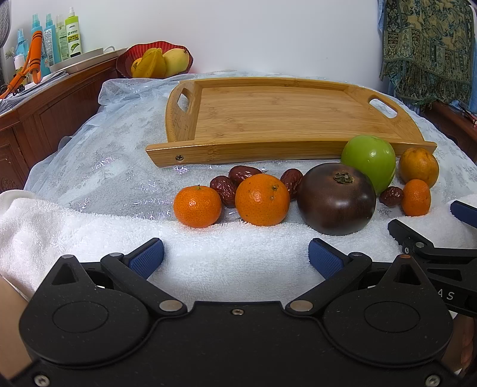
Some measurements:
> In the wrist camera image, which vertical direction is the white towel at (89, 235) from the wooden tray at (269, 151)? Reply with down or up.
down
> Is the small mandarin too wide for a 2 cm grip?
yes
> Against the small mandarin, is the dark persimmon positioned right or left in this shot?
right
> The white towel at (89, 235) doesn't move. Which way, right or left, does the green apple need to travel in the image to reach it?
left
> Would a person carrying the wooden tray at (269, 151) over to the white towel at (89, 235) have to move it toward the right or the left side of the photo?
left
